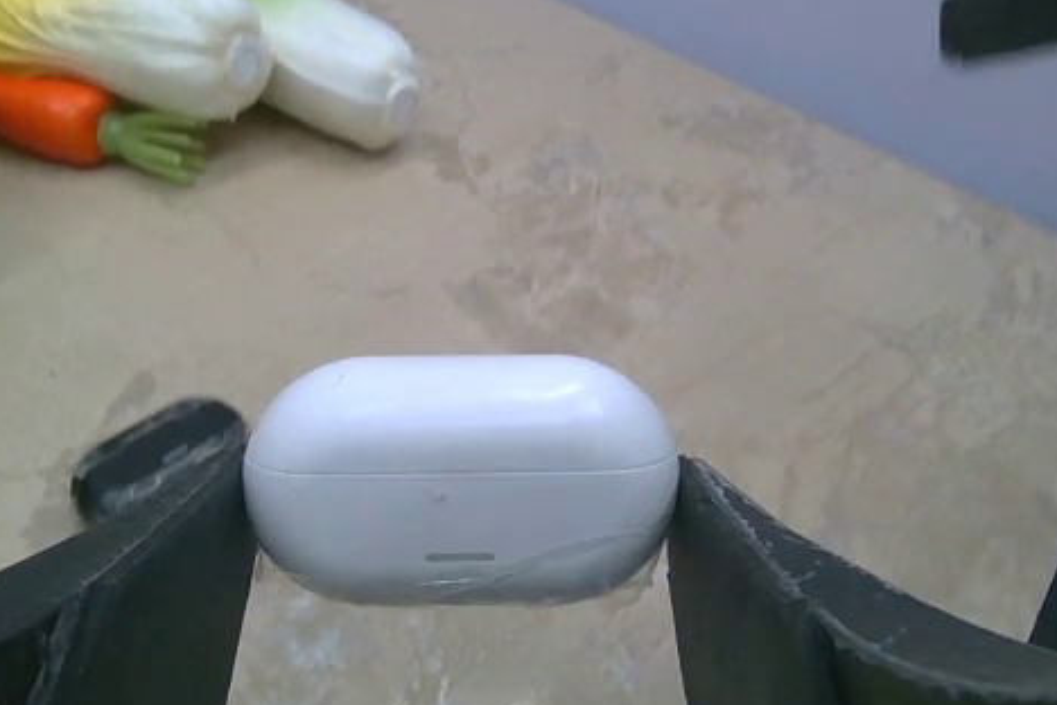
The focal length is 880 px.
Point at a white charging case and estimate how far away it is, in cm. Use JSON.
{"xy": [466, 475], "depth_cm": 12.7}
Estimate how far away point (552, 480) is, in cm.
12.8
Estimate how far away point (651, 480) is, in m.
0.129
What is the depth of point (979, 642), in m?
0.080
